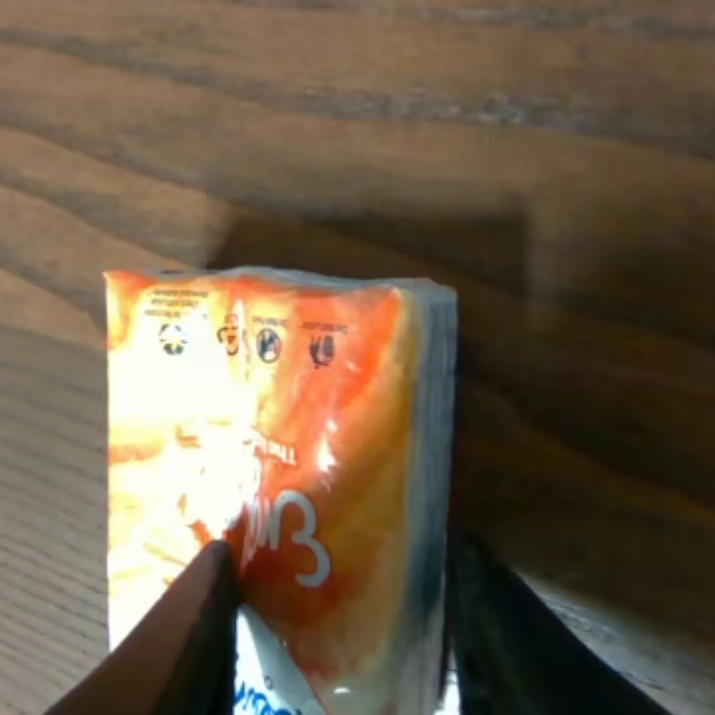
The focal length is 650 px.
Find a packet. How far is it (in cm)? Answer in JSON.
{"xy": [283, 366], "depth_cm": 8.5}
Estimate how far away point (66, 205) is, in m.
0.133
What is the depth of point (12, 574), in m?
0.145
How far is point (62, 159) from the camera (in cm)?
13.3
